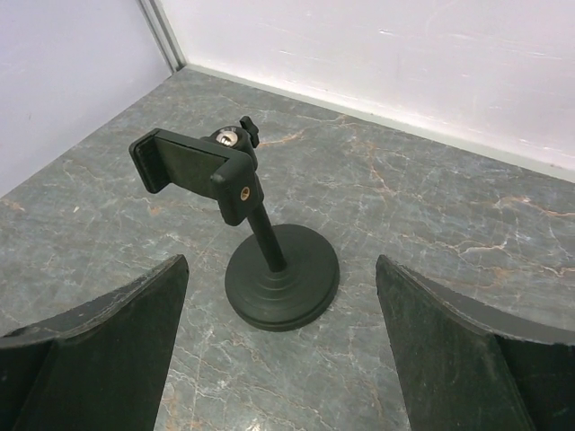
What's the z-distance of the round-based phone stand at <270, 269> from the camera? 33.1 cm
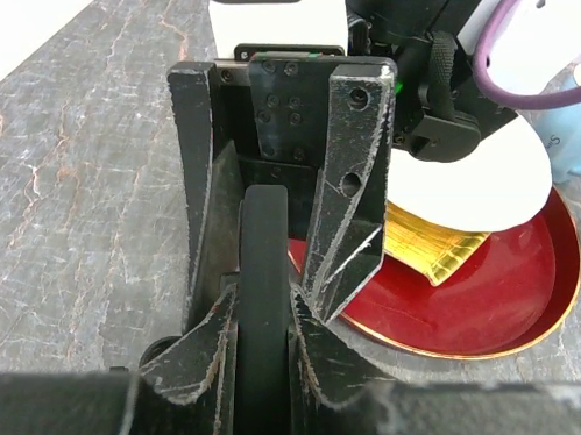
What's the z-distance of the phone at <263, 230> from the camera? 12.1 cm
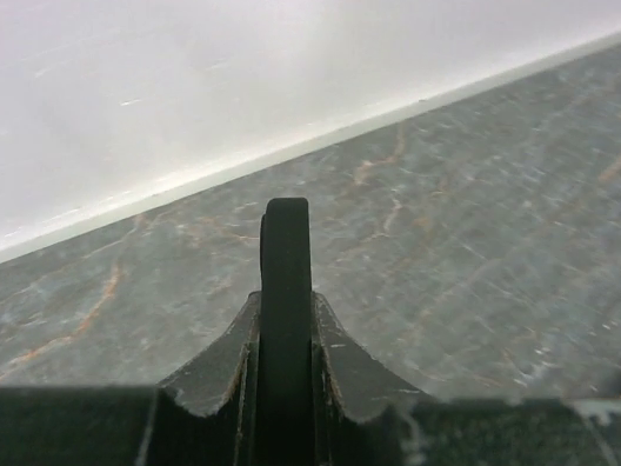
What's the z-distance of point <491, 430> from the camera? 3.2 cm
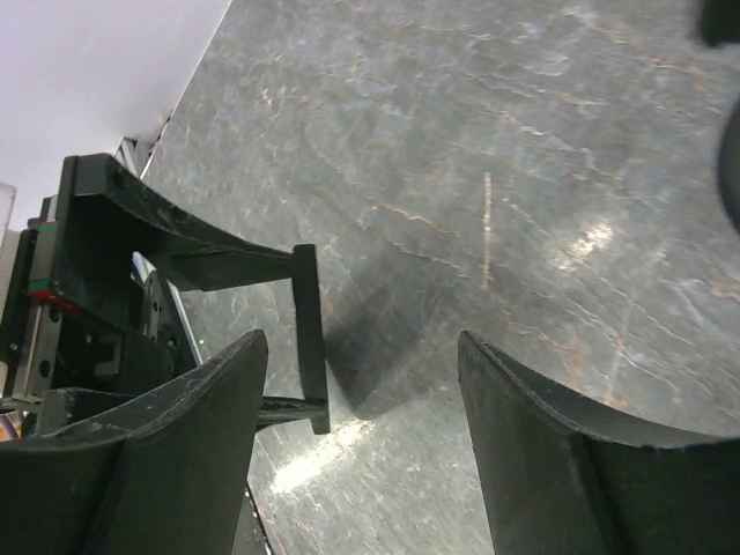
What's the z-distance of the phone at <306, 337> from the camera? 20.9 cm
